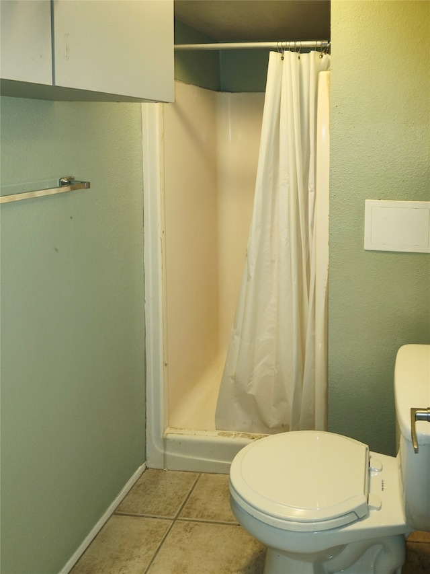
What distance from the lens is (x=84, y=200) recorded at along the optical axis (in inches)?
74.0

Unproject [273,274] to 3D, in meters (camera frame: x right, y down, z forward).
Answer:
(0.22, -0.05, 2.36)

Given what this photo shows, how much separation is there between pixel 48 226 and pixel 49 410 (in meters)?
0.50

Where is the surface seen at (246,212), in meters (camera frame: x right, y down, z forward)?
(0.16, -0.38, 3.20)

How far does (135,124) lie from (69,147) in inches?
20.3

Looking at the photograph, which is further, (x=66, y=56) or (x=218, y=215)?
(x=218, y=215)

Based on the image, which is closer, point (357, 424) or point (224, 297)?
point (357, 424)

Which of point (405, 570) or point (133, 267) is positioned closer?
point (405, 570)

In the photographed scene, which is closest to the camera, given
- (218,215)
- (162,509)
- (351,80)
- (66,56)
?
(66,56)

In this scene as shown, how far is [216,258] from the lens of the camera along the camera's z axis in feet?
10.6

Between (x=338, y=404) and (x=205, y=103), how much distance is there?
5.13 ft

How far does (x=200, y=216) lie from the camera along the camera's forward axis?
2.91 meters

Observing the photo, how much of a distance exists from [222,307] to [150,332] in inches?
37.5

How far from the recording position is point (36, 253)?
163 centimetres

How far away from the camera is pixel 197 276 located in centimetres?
291

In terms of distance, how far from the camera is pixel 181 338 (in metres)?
2.69

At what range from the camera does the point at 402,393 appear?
1.52m

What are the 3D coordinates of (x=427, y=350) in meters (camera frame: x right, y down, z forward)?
(0.59, 0.18, 1.77)

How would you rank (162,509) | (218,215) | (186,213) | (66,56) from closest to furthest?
(66,56), (162,509), (186,213), (218,215)

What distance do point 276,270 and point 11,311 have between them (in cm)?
110

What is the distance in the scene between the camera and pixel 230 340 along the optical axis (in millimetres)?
2455

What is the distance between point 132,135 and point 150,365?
2.80 ft

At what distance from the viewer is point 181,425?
101 inches
